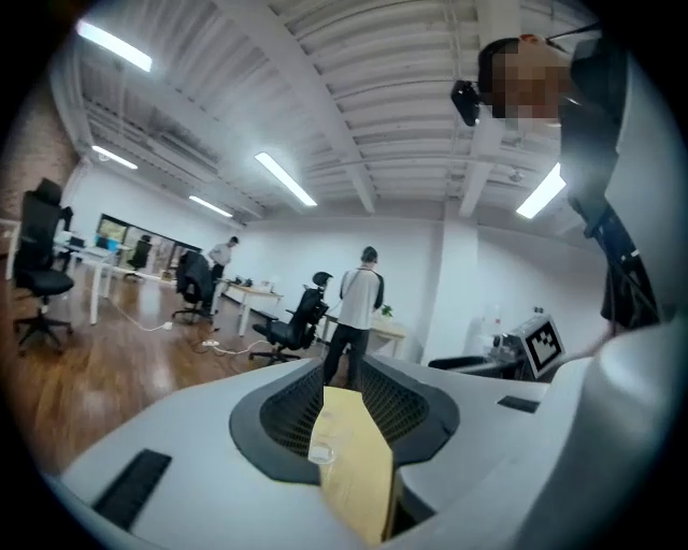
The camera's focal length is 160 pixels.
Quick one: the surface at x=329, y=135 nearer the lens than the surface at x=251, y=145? yes
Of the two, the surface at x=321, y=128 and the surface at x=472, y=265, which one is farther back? the surface at x=472, y=265
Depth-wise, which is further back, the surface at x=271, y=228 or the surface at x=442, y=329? the surface at x=271, y=228
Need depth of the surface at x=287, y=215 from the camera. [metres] about 4.04 m
